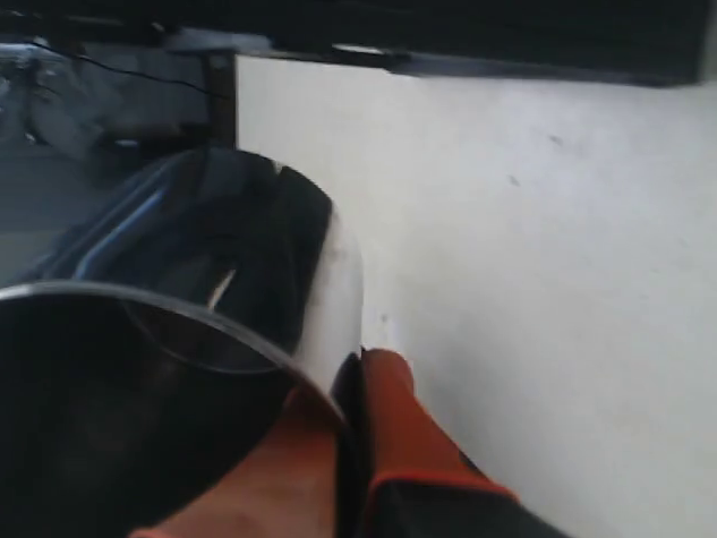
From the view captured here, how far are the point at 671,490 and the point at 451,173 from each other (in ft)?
0.733

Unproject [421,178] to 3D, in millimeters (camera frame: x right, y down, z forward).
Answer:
(48, -69, 421)

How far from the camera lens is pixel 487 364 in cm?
37.2

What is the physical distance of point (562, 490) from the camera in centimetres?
32.4

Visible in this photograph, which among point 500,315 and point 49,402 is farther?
point 500,315

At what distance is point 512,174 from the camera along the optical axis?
33.4 centimetres

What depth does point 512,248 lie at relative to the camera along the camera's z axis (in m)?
0.340

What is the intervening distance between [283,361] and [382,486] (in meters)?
0.027

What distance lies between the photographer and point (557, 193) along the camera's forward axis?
30.5cm

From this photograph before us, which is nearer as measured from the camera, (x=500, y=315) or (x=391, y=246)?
(x=500, y=315)

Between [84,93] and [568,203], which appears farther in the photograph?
[84,93]

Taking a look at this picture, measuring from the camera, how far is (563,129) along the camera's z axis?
297 mm

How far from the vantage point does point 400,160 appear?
0.446 metres

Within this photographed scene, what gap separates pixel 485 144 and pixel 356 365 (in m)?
0.275

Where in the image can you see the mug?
(213,339)

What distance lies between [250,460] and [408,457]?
21 mm

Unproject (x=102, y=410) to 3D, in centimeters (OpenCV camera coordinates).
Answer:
(-6.3, 3.5, 14.0)

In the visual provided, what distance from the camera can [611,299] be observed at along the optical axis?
282 millimetres
